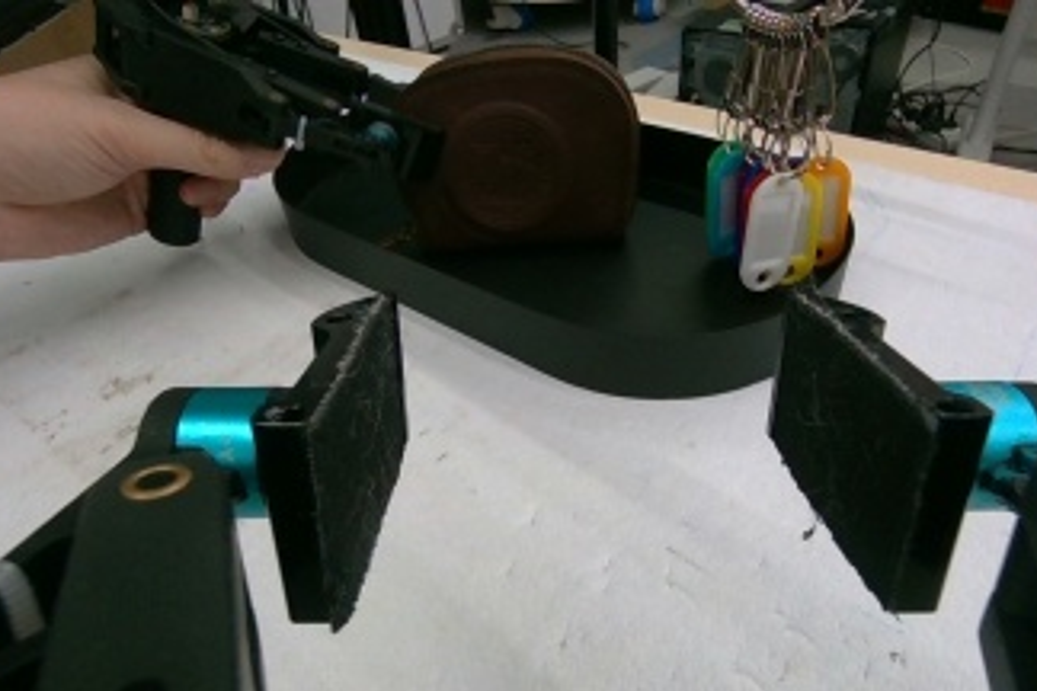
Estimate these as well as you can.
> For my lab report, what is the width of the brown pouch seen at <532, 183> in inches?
3.2 inches.
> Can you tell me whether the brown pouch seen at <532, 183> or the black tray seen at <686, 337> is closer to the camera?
The black tray.
